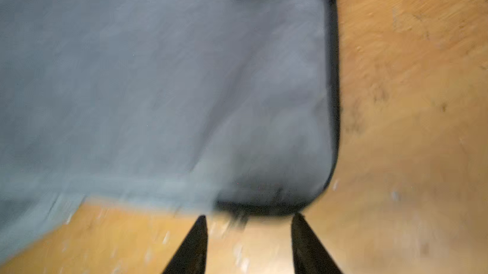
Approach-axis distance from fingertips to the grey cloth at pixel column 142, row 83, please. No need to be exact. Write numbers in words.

eight centimetres

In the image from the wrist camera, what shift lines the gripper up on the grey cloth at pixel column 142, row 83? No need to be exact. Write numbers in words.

left eight centimetres / up four centimetres

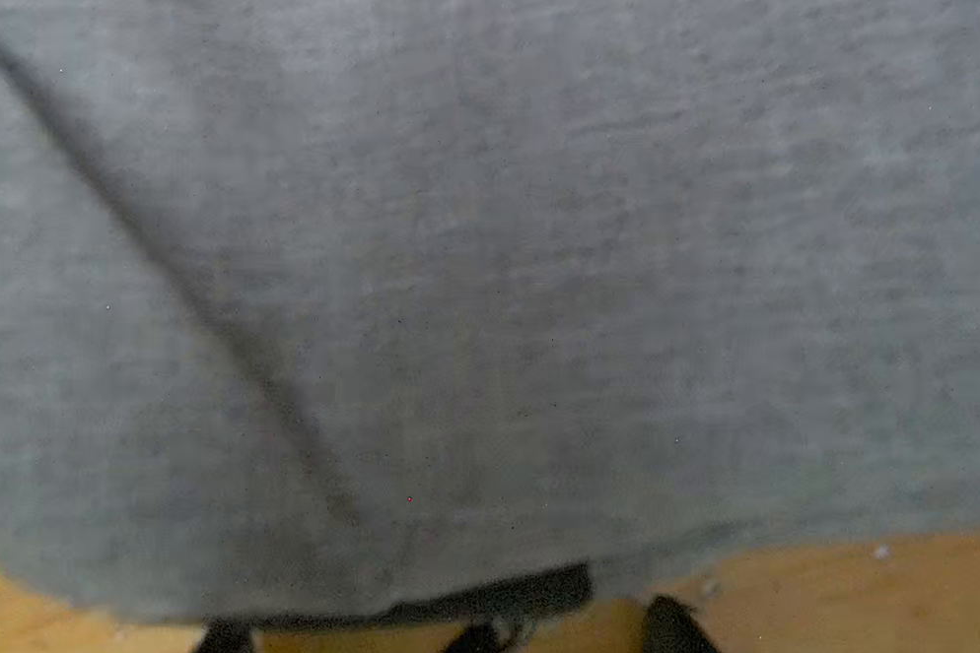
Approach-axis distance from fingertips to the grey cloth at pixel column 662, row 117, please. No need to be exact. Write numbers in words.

two centimetres

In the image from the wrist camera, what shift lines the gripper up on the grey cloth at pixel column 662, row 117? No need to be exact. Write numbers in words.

right three centimetres / up seven centimetres

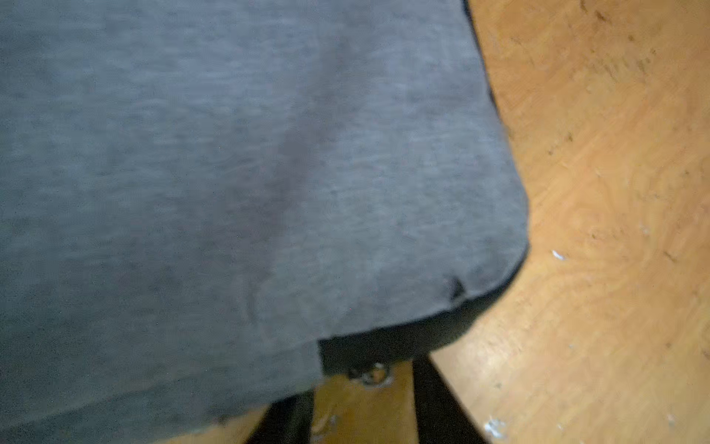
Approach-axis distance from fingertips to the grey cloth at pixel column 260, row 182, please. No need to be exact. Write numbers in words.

one centimetre

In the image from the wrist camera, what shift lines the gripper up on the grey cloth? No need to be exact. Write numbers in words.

left three centimetres / up six centimetres

